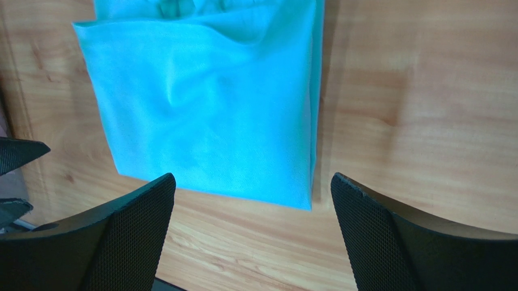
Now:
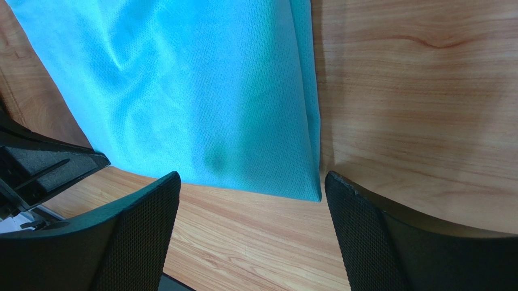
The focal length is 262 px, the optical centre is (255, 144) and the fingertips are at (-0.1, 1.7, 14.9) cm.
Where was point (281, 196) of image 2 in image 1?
[289, 207]
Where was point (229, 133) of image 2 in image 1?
[257, 159]
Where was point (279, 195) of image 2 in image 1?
[288, 205]
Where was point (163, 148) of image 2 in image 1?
[198, 166]
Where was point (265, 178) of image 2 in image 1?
[279, 192]
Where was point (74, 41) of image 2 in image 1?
[135, 79]
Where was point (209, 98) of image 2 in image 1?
[247, 135]
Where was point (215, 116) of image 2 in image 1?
[250, 148]
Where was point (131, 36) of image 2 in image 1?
[189, 86]
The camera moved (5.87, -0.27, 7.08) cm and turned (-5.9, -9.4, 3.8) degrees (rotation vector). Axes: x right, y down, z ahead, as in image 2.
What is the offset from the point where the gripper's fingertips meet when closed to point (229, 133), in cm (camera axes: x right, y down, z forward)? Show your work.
Match in image 1: (257, 159)
Lens distortion: small
Without the rotation = (257, 159) rotated by (5.9, 9.4, -3.8) degrees = (301, 130)
Shift in x = 301 − 229 = 72 px
Pixels from centre = 301 − 255 = 46 px
Depth = (focal length × move right − pixels from centre × move ahead) ÷ shift = (262 × 5.87 − 46 × 7.08) ÷ 72 = (1537.94 − 325.68) ÷ 72 = 1212.26 ÷ 72 = 16.8 cm
Right of the camera = (x − centre x) × depth ÷ focal length = (229 − 255) × 16.8 ÷ 262 = -1.7 cm
Down from the camera = (y − centre y) × depth ÷ focal length = (133 − 144) × 16.8 ÷ 262 = -0.7 cm
From the fingertips = (right, down, depth) − fingertips = (-1.7, -0.7, 16.8) − (-0.1, 1.7, 14.9) = (-1.6, -2.4, 1.9) cm
Between the fingers? no
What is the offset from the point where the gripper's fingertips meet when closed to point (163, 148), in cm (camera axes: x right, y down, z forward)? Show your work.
Match in image 1: (198, 166)
Lens distortion: small
Without the rotation = (198, 166) rotated by (5.9, 9.4, -3.8) degrees = (243, 141)
Shift in x = 243 − 163 = 80 px
Pixels from centre = 243 − 255 = -12 px
Depth = (focal length × move right − pixels from centre × move ahead) ÷ shift = (262 × 5.87 − (-12) × 7.08) ÷ 80 = (1537.94 − (-84.96)) ÷ 80 = 1622.9 ÷ 80 = 20.3 cm
Right of the camera = (x − centre x) × depth ÷ focal length = (163 − 255) × 20.3 ÷ 262 = -7.1 cm
Down from the camera = (y − centre y) × depth ÷ focal length = (148 − 144) × 20.3 ÷ 262 = 0.3 cm
From the fingertips = (right, down, depth) − fingertips = (-7.1, 0.3, 20.3) − (-0.1, 1.7, 14.9) = (-7.0, -1.4, 5.4) cm
Between the fingers? no
